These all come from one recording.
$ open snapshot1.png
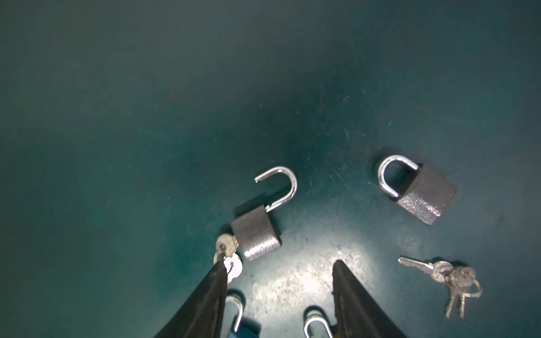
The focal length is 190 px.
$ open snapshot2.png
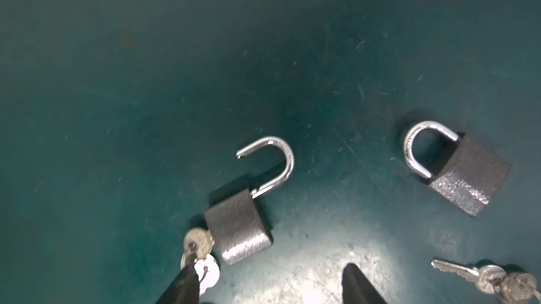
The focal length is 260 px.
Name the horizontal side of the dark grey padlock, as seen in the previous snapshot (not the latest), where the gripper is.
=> Left.
